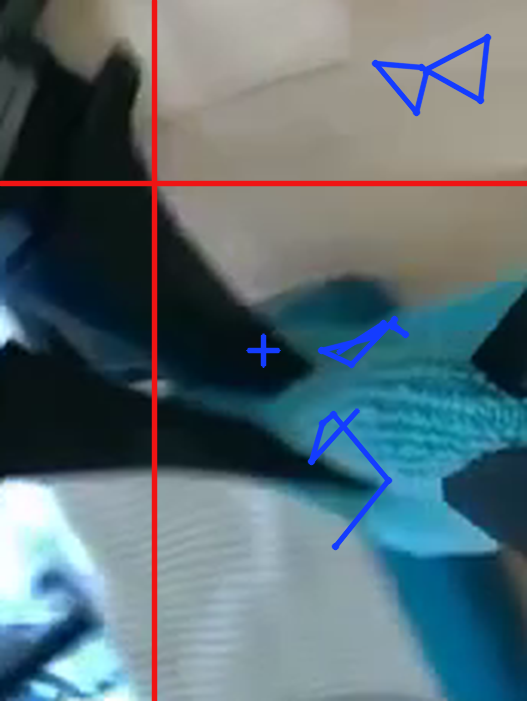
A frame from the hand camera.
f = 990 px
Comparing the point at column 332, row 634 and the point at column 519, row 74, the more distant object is the point at column 332, row 634.
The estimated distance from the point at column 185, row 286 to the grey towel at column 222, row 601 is 31.0 centimetres.
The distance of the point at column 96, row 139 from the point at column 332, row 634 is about 33.0 centimetres.
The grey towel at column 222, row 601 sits 44.6 centimetres from the camera.
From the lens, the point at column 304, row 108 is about 37.9 centimetres away.
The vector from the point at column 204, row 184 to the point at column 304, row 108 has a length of 7.1 centimetres.
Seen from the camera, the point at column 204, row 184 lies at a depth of 43.4 centimetres.
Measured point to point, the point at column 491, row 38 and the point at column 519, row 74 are 1.4 centimetres apart.
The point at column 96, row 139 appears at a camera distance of 15.3 centimetres.
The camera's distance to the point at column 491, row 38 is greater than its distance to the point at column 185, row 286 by 15.5 centimetres.
